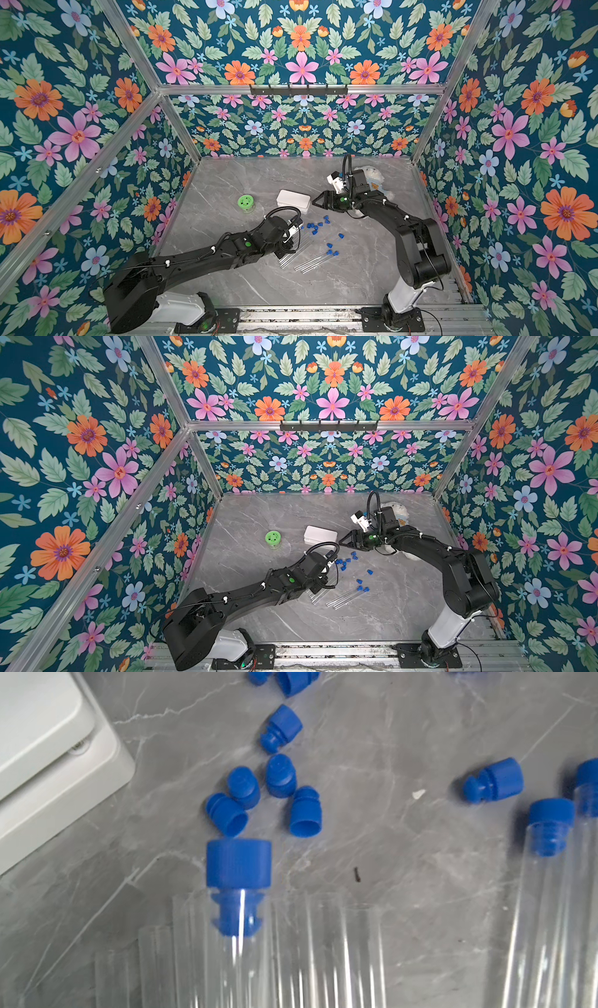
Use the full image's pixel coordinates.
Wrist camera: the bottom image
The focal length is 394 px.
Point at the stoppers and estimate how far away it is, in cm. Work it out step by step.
Pixel: (278, 775)
Opposite edges: (281, 754), (281, 797)
Size in pixels = 797 − 754 = 43 px
Actual size ≈ 2.0 cm
Distance = focal length × actual size ÷ size in pixels = 394 × 2.0 ÷ 43 = 18.3 cm
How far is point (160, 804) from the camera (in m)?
0.21
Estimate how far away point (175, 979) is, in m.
0.19
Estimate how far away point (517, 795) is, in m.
0.18
